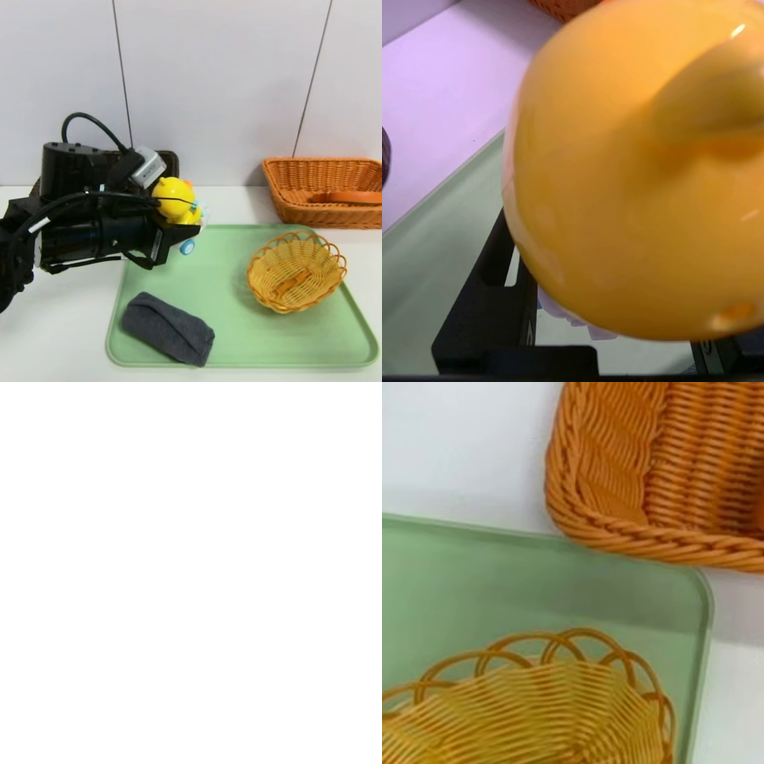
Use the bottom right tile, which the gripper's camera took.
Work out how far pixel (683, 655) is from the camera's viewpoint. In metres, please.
The camera is 0.436 m from pixel (683, 655).
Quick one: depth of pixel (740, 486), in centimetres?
46.4 cm from the camera.
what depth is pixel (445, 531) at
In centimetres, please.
Around 48.3 cm.
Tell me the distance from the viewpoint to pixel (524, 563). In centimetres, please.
Estimated at 47.0 cm.
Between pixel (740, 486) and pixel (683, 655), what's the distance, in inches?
4.1 in
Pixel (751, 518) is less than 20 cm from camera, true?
Nope.
